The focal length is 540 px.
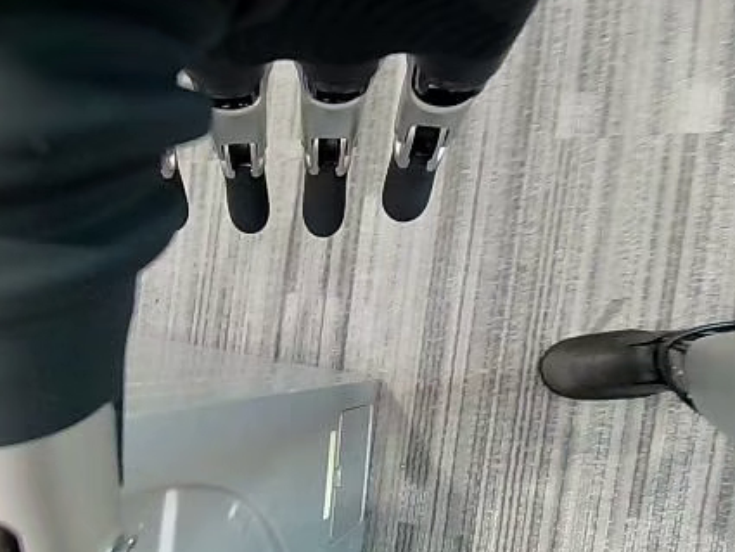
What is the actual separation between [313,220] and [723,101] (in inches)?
21.02

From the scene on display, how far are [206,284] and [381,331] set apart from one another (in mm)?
254

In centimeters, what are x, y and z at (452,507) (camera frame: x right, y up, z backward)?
(9.4, -25.6, -59.8)

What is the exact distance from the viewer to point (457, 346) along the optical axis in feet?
2.035

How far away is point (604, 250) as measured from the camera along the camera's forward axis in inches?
23.55

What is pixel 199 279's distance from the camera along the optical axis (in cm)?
73.1

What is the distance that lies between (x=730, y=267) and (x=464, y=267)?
0.767 feet

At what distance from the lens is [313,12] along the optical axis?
7.4cm

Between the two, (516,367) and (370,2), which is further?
(516,367)

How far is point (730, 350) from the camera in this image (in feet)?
1.180

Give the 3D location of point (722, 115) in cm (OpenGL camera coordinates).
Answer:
(32.3, 14.4, -59.2)

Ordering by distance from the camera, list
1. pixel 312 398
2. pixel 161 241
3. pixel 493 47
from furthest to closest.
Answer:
1. pixel 312 398
2. pixel 493 47
3. pixel 161 241

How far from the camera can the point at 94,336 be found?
0.059m

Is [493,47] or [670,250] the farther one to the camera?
[670,250]

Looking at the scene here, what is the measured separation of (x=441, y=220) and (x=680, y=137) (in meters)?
0.226

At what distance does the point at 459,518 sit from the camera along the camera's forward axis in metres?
0.594

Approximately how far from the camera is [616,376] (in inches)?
21.21
